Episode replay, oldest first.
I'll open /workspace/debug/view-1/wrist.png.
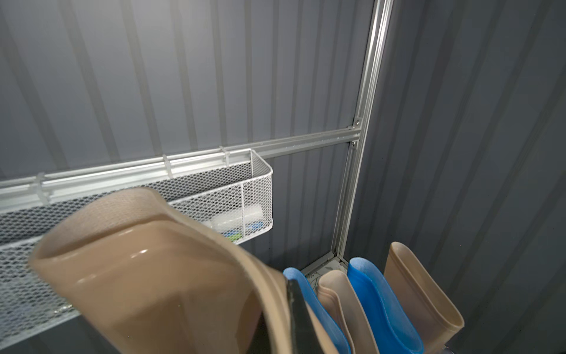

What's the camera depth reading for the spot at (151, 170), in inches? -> 12.2
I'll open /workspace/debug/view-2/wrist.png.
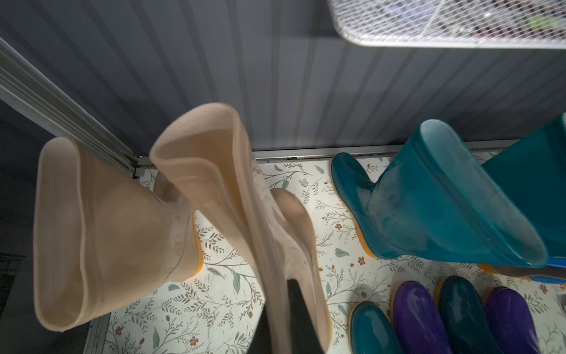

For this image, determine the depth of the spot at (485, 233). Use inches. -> 7.9
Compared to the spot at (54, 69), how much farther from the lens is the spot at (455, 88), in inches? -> 3.9
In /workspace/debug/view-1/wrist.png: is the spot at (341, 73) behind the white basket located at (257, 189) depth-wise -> yes
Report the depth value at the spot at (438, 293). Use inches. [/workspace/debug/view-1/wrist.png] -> 13.8
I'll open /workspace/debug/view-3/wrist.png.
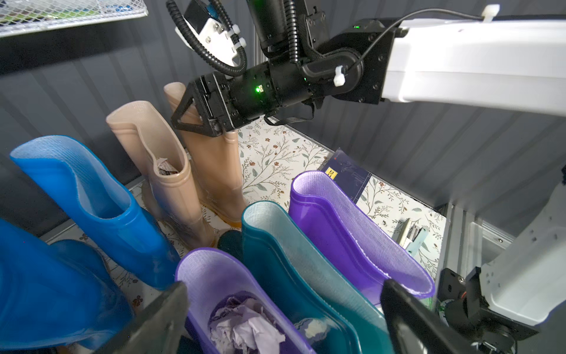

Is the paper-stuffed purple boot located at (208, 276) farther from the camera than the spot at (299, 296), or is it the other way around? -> paper-stuffed purple boot located at (208, 276)
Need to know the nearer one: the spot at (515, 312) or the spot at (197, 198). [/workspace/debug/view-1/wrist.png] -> spot at (197, 198)
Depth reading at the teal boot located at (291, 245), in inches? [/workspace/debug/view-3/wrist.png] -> 7.2
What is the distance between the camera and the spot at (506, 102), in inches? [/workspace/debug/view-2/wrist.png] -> 17.8
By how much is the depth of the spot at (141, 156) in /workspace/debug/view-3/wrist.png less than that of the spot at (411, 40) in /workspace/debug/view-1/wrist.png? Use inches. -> 6.6
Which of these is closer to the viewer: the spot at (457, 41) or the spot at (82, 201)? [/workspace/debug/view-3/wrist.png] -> spot at (457, 41)
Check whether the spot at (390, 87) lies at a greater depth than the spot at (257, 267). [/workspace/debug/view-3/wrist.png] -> no
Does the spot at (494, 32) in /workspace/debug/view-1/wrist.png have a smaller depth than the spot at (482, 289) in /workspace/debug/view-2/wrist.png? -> yes
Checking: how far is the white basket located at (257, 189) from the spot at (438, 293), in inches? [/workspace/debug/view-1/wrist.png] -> 14.3
